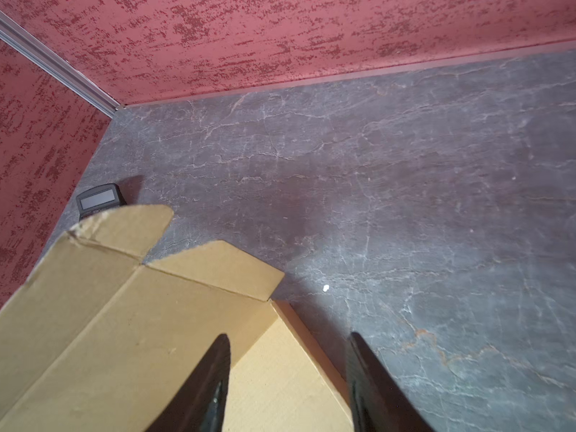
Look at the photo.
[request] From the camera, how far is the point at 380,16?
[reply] I'd say 296 millimeters.
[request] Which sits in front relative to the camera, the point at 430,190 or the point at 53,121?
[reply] The point at 430,190 is nearer the lens.
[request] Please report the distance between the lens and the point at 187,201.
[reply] Looks like 408 millimeters.
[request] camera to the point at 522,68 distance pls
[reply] The depth is 263 millimeters.
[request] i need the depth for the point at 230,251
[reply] The point at 230,251 sits about 179 millimeters away.
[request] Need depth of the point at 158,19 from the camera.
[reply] About 385 millimeters.
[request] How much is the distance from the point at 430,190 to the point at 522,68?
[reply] 161 millimeters or so.
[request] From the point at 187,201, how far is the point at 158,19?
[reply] 282 millimeters or so.
